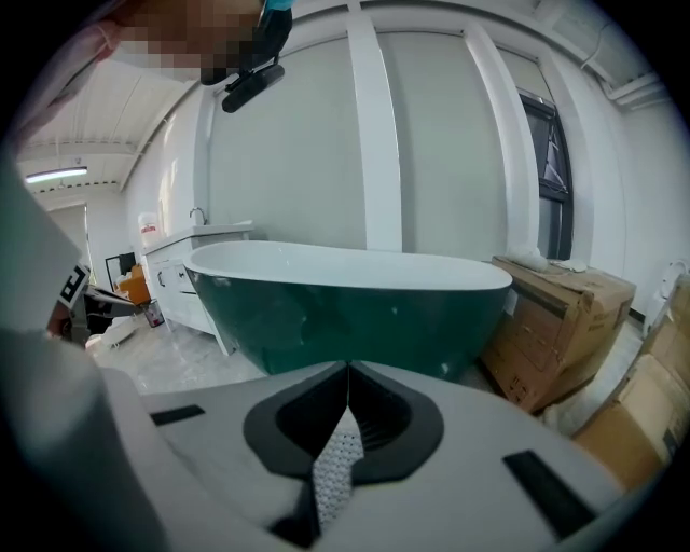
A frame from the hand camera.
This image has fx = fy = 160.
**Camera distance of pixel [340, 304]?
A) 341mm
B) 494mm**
A)

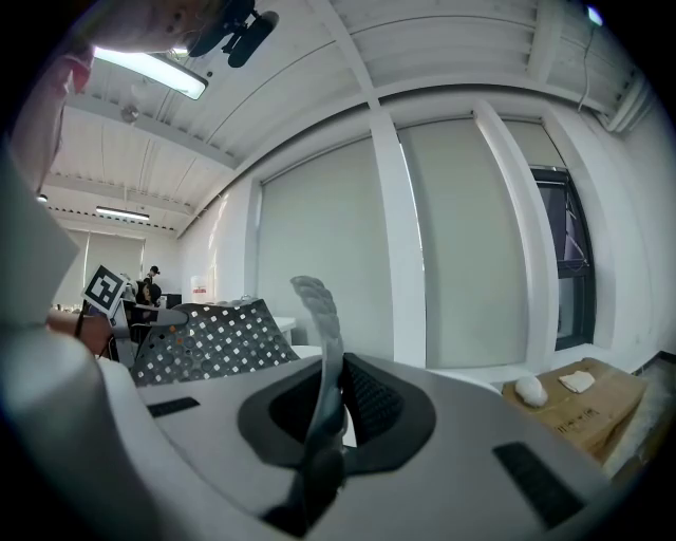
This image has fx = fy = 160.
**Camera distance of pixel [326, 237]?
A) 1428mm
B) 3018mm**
A)

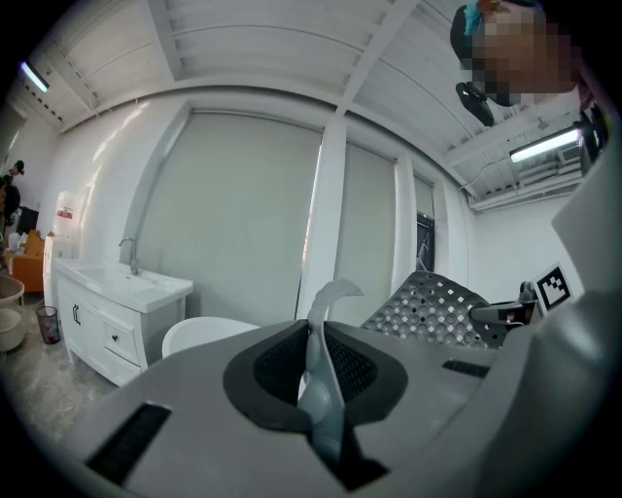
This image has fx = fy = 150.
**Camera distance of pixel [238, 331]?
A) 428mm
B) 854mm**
B)

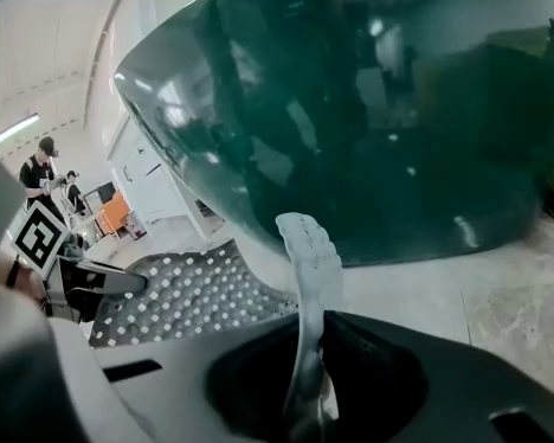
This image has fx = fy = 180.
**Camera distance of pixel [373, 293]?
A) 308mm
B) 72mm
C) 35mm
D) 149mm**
A)

